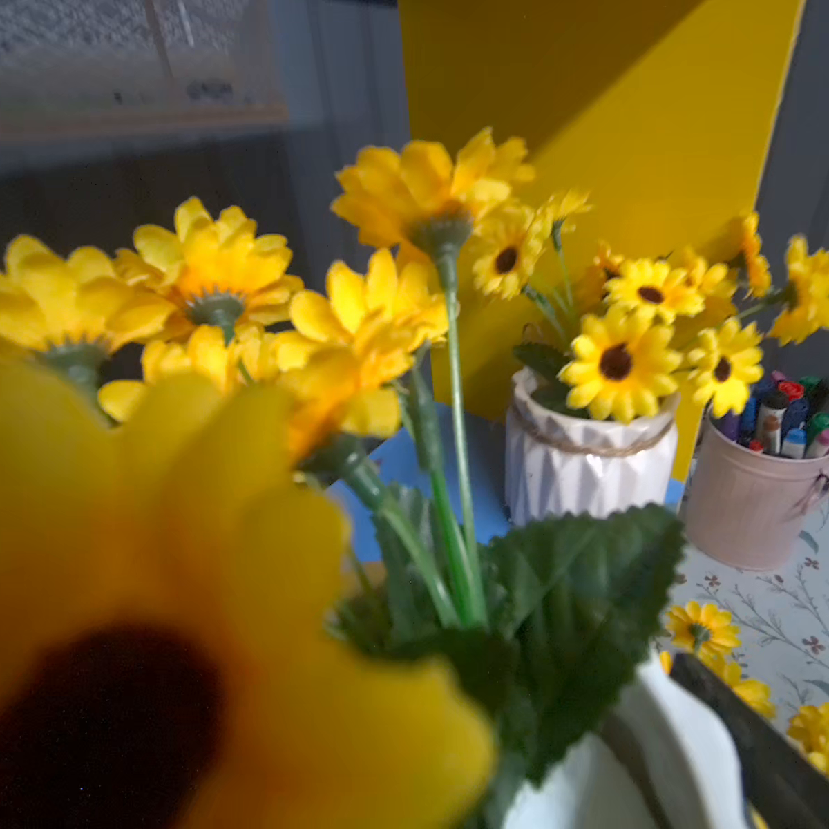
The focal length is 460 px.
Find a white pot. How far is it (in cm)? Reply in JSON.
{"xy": [597, 468], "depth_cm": 22.1}
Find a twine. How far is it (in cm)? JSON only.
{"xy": [561, 444], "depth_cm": 22.4}
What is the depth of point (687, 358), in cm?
19.6
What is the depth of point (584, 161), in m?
0.249
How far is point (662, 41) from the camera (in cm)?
20.8
